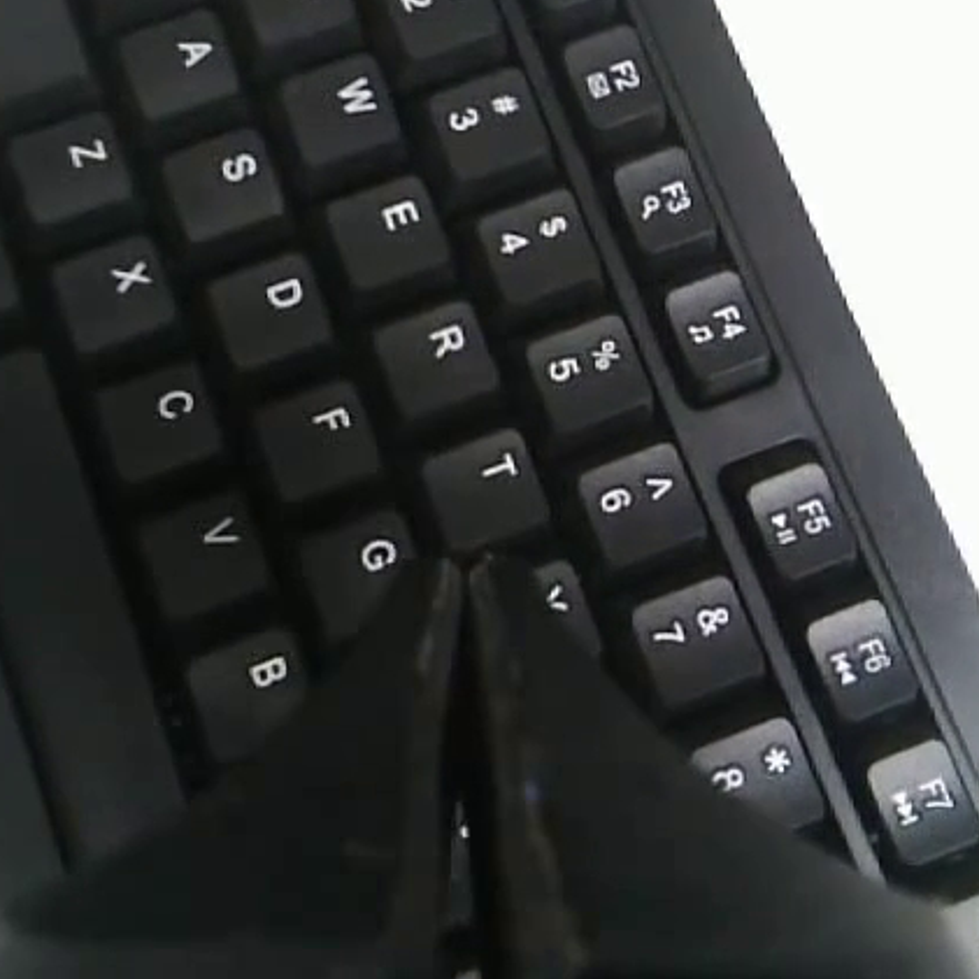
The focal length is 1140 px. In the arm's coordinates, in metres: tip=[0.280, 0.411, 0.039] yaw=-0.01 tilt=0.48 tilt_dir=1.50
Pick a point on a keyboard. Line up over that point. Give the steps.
Keyboard: pixel (245, 315)
Going straight down, the gripper lands at: (449, 667)
Gap right in the image: about -0.028 m
Gap up in the image: about 0.046 m
Image right, in the arm's axes = (cos(yaw), sin(yaw)) = (cos(-0.01), sin(-0.01)) = (1.000, -0.010)
Image up, in the arm's axes = (-sin(yaw), cos(yaw)) = (0.010, 1.000)
Move = gap right * image right + gap up * image up = -0.028 * (1.000, -0.010) + 0.046 * (0.010, 1.000) = (-0.028, 0.046) m
Target = tip + move = (0.280, 0.411) + (-0.028, 0.046) = (0.252, 0.457) m
Distance to move = sqrt((-0.028)^2 + 0.046^2) = 0.054 m
Lined up before the move (within 0.02 m)? 0.054 >= 0.02, so no
